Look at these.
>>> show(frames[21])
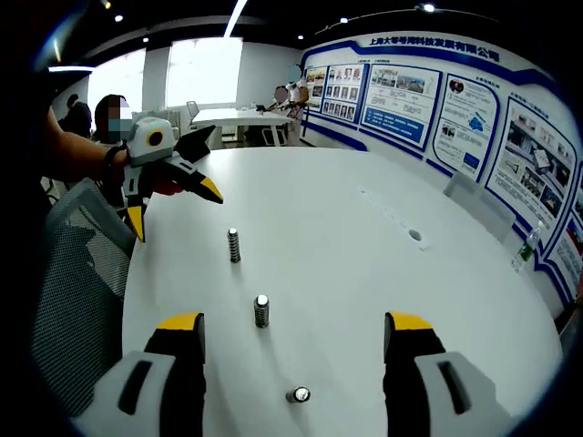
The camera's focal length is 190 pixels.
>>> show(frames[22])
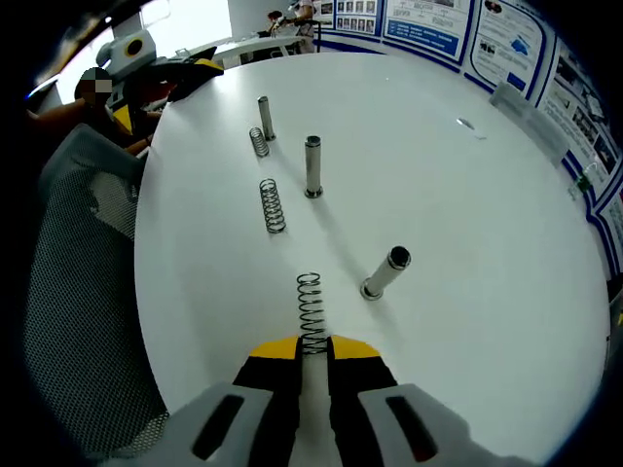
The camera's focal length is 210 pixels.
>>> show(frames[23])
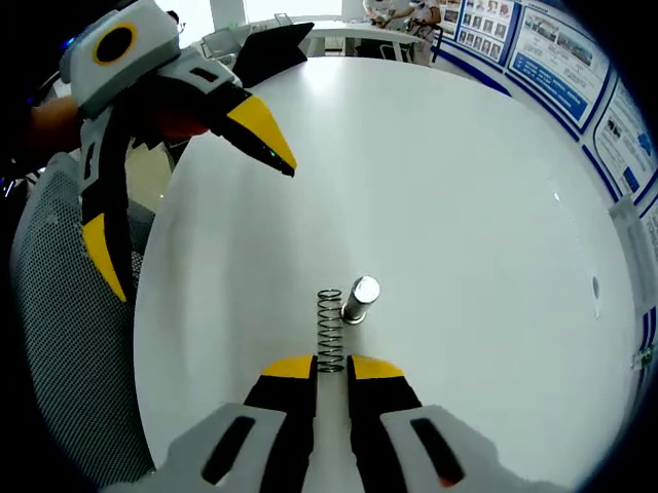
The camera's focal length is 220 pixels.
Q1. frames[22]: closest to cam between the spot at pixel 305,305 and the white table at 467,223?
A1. The spot at pixel 305,305

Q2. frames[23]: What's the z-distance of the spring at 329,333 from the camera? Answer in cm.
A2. 12.9cm

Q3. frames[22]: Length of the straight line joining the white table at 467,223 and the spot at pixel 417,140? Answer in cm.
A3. 13.8cm

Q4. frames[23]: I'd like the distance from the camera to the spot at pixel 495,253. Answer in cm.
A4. 15.4cm

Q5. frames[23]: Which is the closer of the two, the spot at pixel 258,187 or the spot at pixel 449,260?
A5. The spot at pixel 449,260

